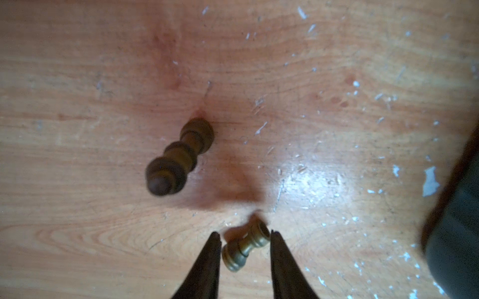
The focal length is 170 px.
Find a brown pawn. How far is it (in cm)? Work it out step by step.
Pixel: (235, 252)
Endpoints: (225, 264), (266, 225)
Size in the image = √((266 − 225)² + (264 − 225)²) = 57 px
Actual size ≈ 3.5 cm
Depth = focal length × actual size / size in the image = 170 × 3.5 / 57 = 10.4 cm
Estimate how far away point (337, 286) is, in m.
0.133
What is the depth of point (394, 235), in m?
0.116
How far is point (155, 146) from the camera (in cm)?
9.6
